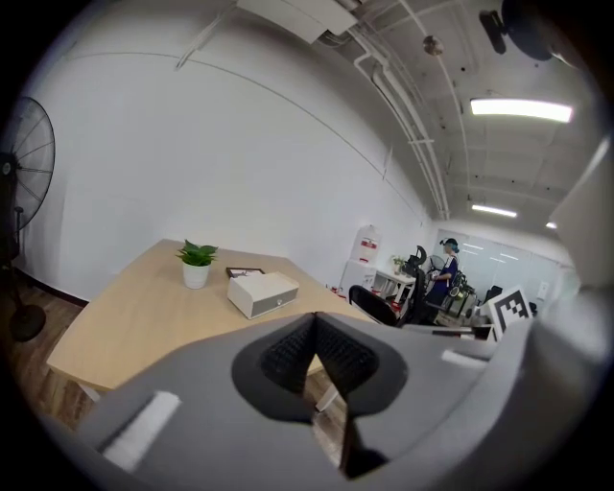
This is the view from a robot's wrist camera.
In this photo, of the point at (367, 174) and the point at (273, 195), the more distant one is the point at (367, 174).
The segment joining the point at (273, 195) and the point at (301, 179) has a length of 30 cm.
The distance between the lens and the point at (301, 179) is 123 cm.
The camera is separated from the point at (435, 240) by 350 cm.
The distance from the camera to the point at (331, 148) comes out to 131 cm.
The depth of the point at (418, 168) is 246 cm.
From the lens, the point at (336, 131) is about 129 cm away.
A straight line from the point at (336, 131) to the point at (418, 168) would be 243 cm long.
